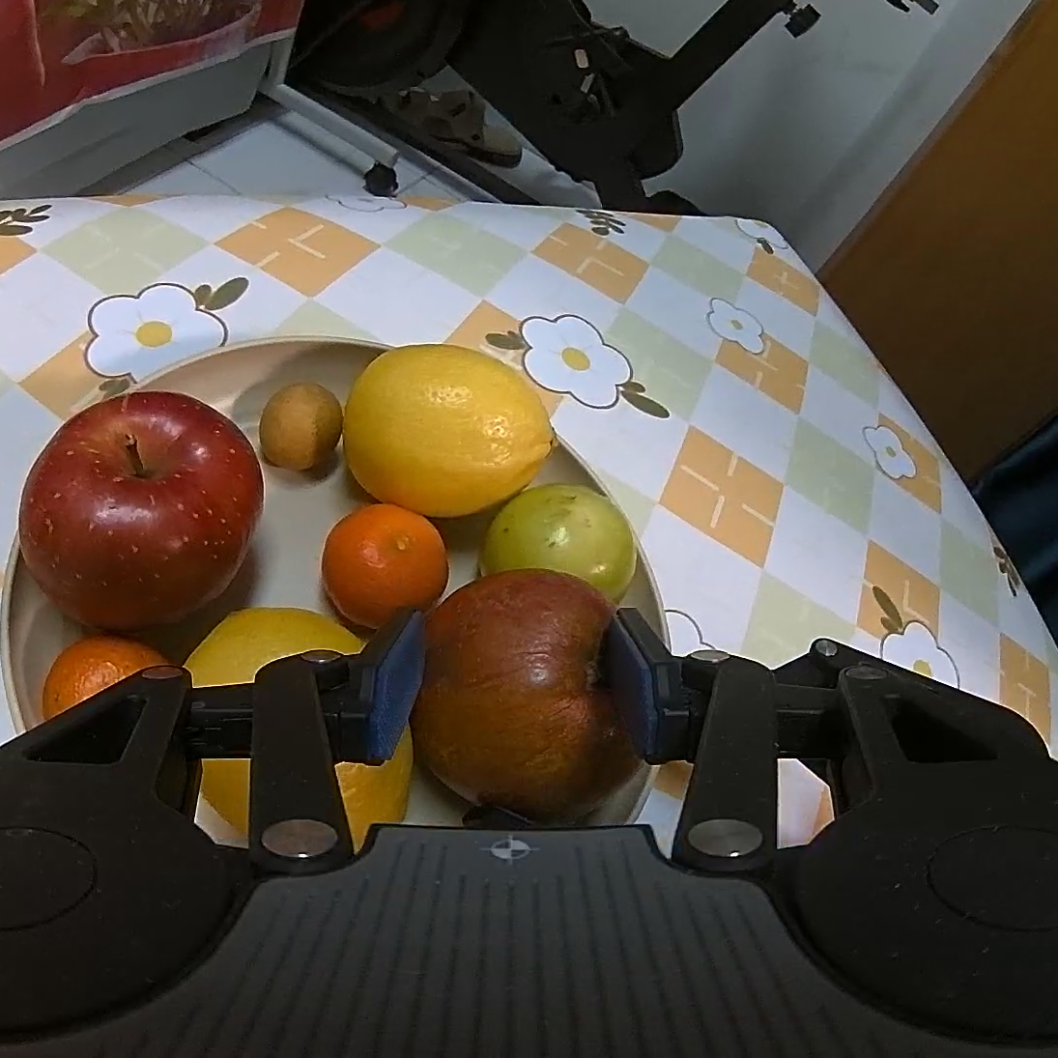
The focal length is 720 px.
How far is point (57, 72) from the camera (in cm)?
65.0
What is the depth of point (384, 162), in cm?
114.2
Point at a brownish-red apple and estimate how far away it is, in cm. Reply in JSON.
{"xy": [523, 697], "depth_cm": 14.1}
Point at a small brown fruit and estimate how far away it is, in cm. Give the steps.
Location: (300, 427)
Endpoints: (295, 474), (304, 383)
Size in the image = √((304 - 295)² + (474 - 383)²) = 91 px
Real size ≈ 2.9 cm
Distance from the camera = focal length · real size / size in the image = 720 · 2.9 / 91 = 22.9 cm
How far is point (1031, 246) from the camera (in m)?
0.56
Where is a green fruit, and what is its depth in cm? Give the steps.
Location: (557, 538)
Endpoints: (492, 521), (636, 553)
Size in the image = √((636 - 492)² + (553 - 521)²) = 148 px
Real size ≈ 4.5 cm
Distance from the camera = focal length · real size / size in the image = 720 · 4.5 / 148 = 21.9 cm
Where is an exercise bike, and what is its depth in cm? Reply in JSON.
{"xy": [576, 23], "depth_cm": 79.8}
